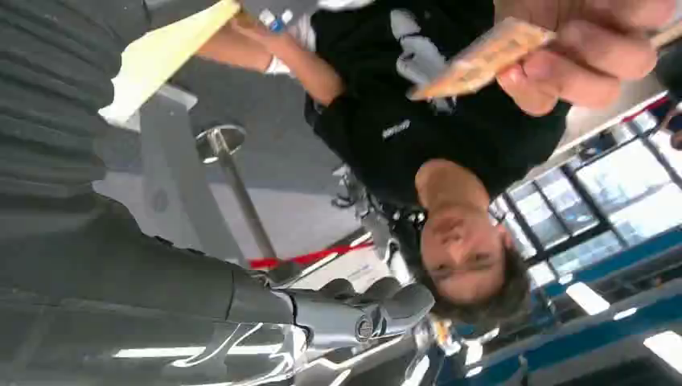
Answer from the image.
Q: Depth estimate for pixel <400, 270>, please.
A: 183.5 cm
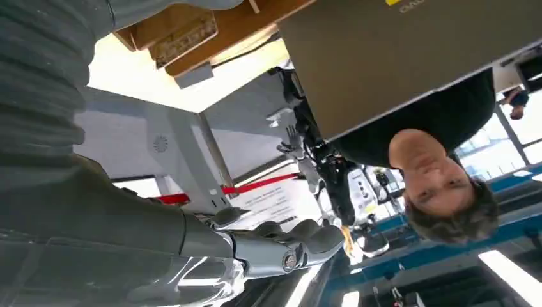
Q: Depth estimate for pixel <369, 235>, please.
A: 225.6 cm
